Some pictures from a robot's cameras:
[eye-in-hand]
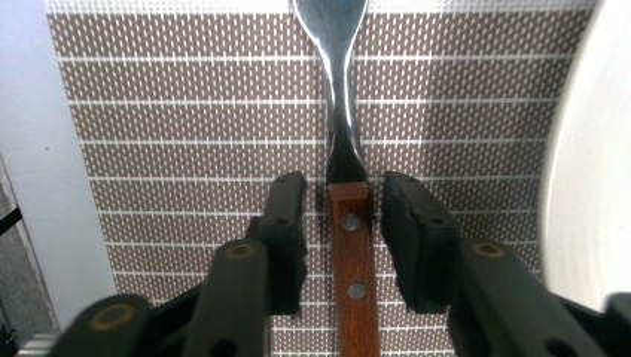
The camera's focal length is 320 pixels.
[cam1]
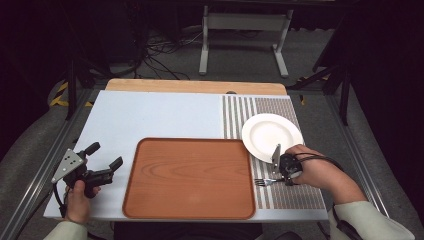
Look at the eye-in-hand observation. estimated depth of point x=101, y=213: 0.119 metres
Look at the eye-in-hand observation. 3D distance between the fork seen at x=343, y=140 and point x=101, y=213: 0.092 metres
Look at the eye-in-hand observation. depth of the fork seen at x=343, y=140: 0.107 metres
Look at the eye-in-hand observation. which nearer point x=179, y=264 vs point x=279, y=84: point x=279, y=84
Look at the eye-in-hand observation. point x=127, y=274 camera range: 0.129 metres
